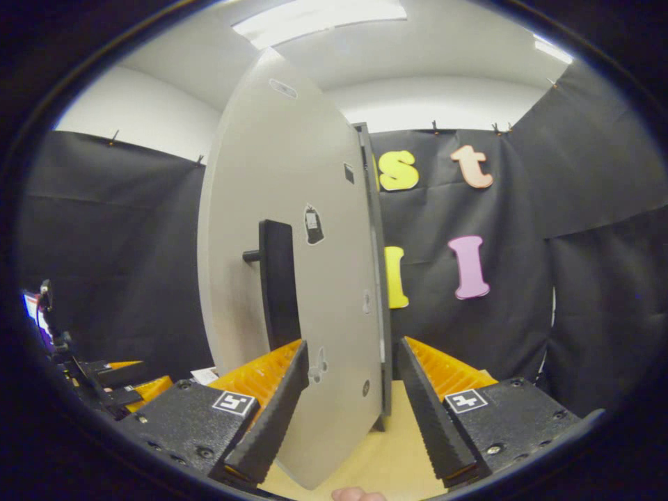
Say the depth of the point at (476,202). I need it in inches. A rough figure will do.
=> 32in
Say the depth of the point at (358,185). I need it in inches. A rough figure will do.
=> 16in
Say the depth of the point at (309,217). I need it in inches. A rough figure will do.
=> 10in
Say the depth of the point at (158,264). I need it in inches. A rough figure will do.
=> 23in
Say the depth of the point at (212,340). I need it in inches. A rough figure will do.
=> 5in
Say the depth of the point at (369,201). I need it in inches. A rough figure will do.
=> 18in
